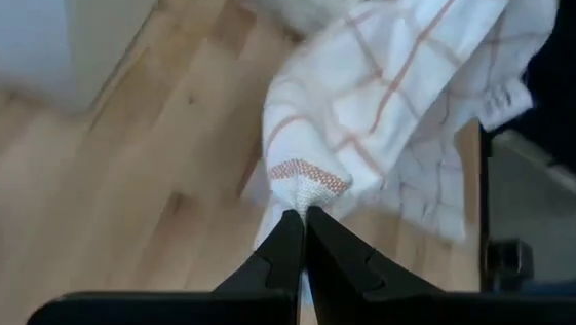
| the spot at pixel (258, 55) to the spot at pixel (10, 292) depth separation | 18cm |
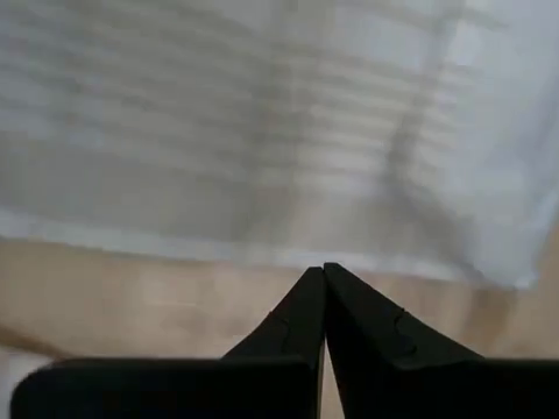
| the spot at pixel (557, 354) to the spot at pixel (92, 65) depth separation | 10cm |
